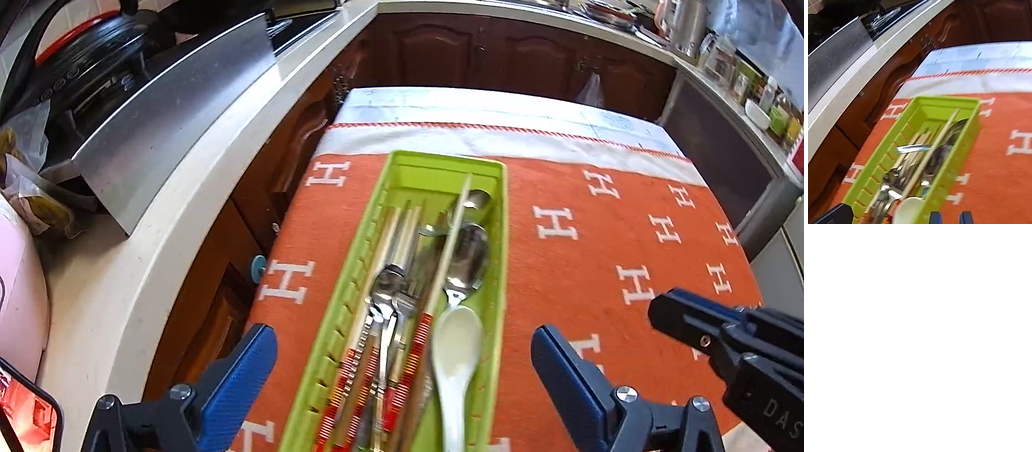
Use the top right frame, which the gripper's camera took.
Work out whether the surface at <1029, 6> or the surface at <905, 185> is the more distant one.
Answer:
The surface at <1029, 6>.
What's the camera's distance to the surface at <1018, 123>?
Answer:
28.9 cm.
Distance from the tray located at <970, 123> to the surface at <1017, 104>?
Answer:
10.6 cm.
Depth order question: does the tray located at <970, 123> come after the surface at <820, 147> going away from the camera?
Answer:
No.
